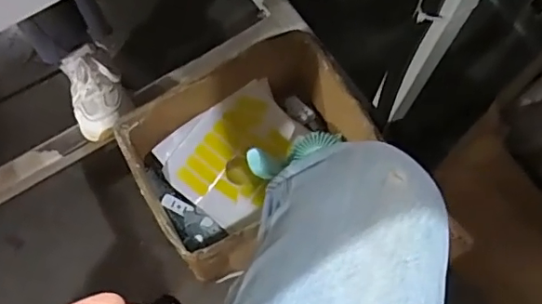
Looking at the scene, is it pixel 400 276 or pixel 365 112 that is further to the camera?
pixel 365 112

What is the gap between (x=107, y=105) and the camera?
32.20 inches

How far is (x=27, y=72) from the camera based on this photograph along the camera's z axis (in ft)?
3.351

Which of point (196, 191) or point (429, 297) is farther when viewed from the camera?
point (196, 191)

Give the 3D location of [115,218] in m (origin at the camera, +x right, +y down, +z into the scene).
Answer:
(-0.263, 0.112, 0.913)

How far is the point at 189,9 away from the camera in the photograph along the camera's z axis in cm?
110.4

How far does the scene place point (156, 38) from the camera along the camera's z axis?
1077 millimetres

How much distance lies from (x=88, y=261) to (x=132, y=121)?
10.97 inches

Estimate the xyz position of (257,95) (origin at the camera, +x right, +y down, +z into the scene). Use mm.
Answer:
(-22, -93, 892)

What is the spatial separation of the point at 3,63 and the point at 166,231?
1.758ft

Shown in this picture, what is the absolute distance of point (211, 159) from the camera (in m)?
0.898

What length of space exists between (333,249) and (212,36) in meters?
0.778

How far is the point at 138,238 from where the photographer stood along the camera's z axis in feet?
2.973

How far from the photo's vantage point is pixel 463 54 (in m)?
1.076

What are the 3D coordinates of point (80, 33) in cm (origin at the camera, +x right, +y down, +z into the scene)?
(-29.5, -18.4, 82.6)

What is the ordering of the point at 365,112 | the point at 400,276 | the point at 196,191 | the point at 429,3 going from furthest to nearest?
the point at 196,191 > the point at 365,112 > the point at 429,3 > the point at 400,276

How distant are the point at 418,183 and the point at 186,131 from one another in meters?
0.554

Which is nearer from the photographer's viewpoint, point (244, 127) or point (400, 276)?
point (400, 276)

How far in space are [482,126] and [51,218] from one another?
708 millimetres

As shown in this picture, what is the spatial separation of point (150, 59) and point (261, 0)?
0.257 metres

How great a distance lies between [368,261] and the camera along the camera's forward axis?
32.4 centimetres

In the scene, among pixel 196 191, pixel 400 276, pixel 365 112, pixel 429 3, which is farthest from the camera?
pixel 196 191

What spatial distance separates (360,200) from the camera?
1.123 ft
